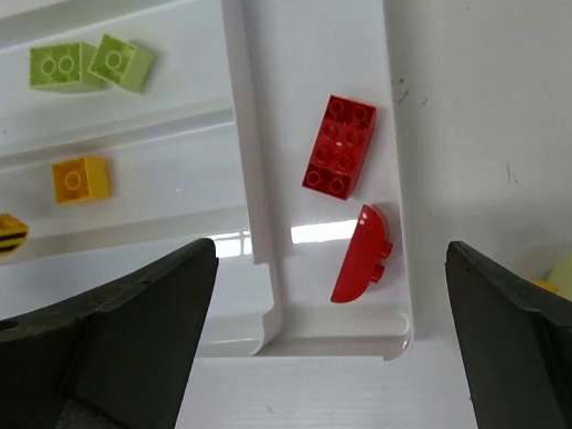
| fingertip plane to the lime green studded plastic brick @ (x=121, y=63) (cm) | 19.3 |
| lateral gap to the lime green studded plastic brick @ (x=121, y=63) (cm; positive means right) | -15.9 |
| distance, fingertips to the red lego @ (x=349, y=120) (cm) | 15.0 |
